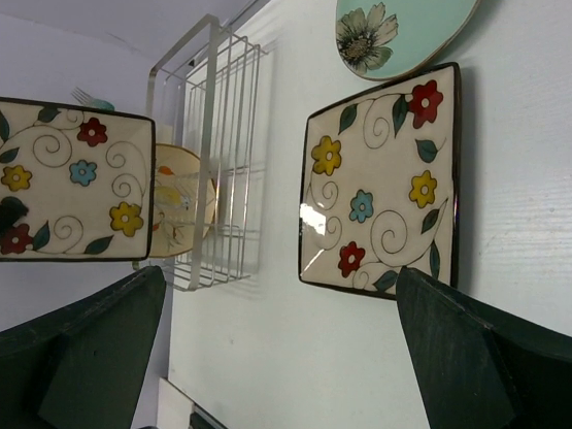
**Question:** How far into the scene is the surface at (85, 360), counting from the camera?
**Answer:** Measured from the camera, the surface at (85, 360) is 8.9 cm away.

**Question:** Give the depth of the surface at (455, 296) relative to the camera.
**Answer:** As far as I can tell, the surface at (455, 296) is 10.8 cm from the camera.

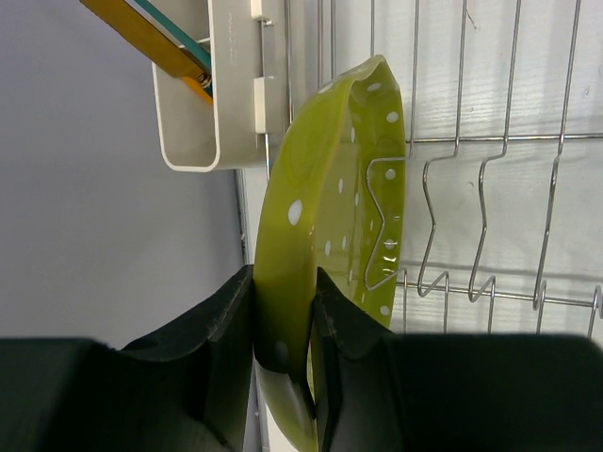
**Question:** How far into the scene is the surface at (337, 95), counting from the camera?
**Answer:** Measured from the camera, the surface at (337, 95) is 12.3 cm away.

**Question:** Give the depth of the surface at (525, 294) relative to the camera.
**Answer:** As far as I can tell, the surface at (525, 294) is 27.3 cm from the camera.

